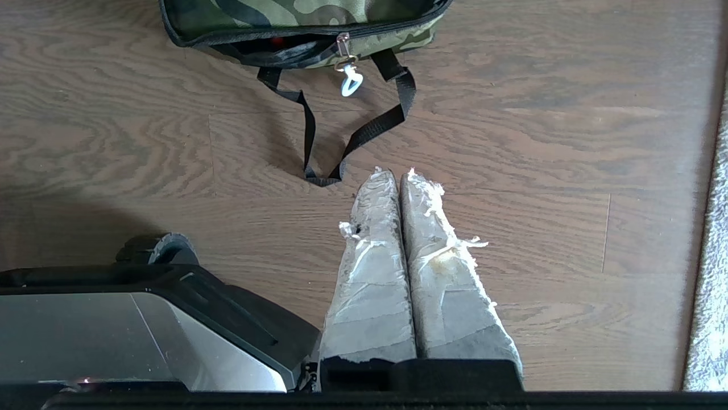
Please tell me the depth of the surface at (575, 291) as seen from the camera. 59.2 centimeters
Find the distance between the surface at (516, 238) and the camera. 57.9 centimeters
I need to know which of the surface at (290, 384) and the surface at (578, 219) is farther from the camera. the surface at (578, 219)
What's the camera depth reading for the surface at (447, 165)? 56.2 centimeters
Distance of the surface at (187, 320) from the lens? 35.0 centimeters
